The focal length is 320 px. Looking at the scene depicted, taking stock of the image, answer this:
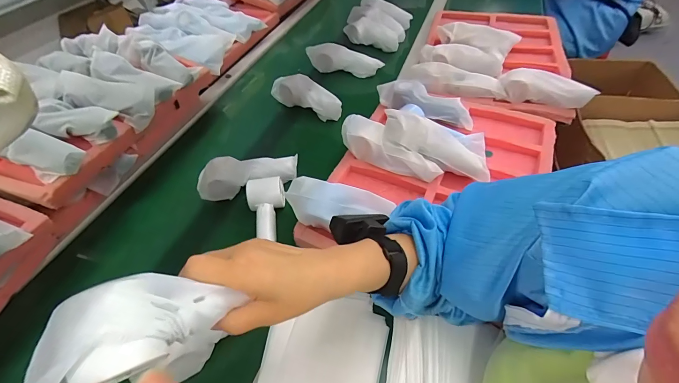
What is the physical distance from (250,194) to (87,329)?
34.9 cm

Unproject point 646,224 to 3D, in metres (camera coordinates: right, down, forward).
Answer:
(0.164, 0.017, 0.170)

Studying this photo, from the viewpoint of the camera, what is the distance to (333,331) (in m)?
0.41

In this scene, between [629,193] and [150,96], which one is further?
[150,96]

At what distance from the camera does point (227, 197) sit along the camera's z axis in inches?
22.51

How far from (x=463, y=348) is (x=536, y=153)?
0.37m

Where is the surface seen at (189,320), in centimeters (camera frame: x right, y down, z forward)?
(-11.0, 9.4, 23.6)

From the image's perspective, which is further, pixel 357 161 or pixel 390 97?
pixel 390 97

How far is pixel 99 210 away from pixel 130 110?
7.39 inches

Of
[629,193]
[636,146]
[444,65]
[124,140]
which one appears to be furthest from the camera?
[636,146]

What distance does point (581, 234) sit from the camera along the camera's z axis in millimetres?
195

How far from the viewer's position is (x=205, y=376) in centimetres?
40.4

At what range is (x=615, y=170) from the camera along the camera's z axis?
203 mm

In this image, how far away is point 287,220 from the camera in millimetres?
549

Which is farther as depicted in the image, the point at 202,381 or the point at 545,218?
the point at 202,381

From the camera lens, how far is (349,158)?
1.880 ft

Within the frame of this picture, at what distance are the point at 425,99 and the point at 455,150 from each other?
0.471 ft

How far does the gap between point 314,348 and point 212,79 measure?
27.22 inches

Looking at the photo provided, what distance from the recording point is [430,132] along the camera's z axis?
0.53m

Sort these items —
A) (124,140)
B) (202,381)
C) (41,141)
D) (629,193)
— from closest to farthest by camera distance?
(629,193)
(202,381)
(41,141)
(124,140)

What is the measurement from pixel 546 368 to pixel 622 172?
0.477 ft

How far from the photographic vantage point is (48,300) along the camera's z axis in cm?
51.9

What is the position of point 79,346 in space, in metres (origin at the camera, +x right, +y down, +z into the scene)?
(-0.148, 0.088, 0.185)
